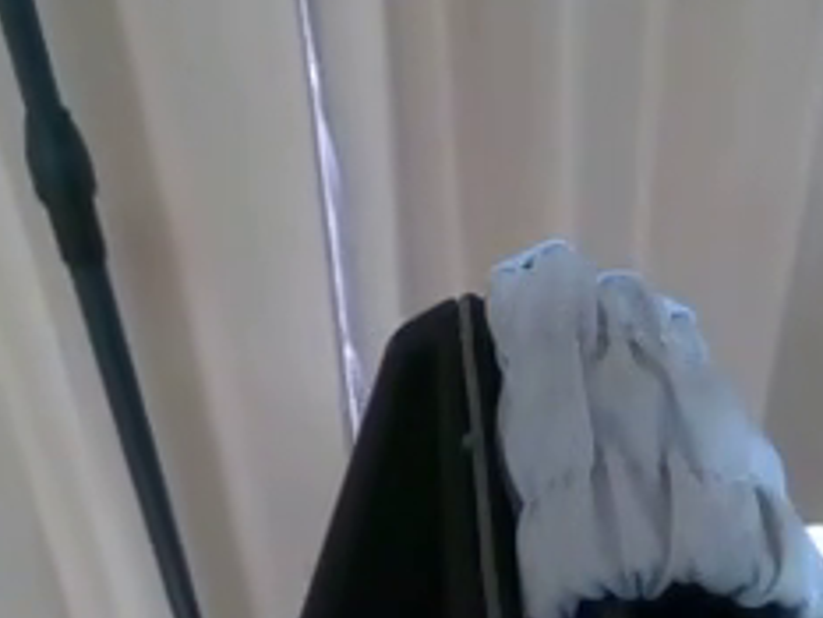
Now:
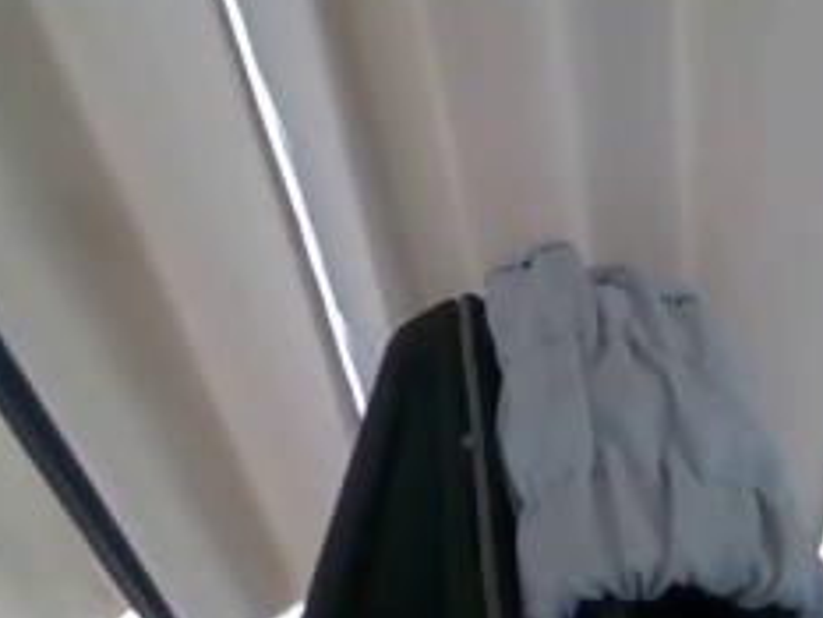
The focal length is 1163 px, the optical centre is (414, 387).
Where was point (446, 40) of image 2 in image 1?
[460, 112]
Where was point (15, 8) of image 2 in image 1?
[115, 56]
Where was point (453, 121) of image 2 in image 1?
[457, 182]
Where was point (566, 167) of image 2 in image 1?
[551, 223]
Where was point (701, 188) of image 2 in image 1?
[651, 253]
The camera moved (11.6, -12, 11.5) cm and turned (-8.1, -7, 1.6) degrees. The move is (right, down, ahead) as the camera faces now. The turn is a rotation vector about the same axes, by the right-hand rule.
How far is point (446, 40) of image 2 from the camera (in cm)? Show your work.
Same point in image 1: (460, 112)
Lens distortion: small
Corrected for the turn = (460, 112) rotated by (8.1, 7, -1.6) degrees = (599, -77)
Shift in x = 599 - 446 = 153 px
Pixels from centre = 599 - 414 = 185 px
Depth = (focal length · move right - pixels from centre · move ahead) / shift = (1163 · 11.6 - 185 · 11.5) / 153 = (13490.8 - 2127.5) / 153 = 11363.3 / 153 = 74.3 cm
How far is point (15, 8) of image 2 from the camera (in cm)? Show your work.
Same point in image 1: (115, 56)
Lens distortion: small
Corrected for the turn = (115, 56) rotated by (8.1, 7, -1.6) degrees = (240, -113)
Shift in x = 240 - 15 = 225 px
Pixels from centre = 240 - 414 = -174 px
Depth = (focal length · move right - pixels from centre · move ahead) / shift = (1163 · 11.6 - (-174) · 11.5) / 225 = (13490.8 - (-2001)) / 225 = 15491.8 / 225 = 68.9 cm
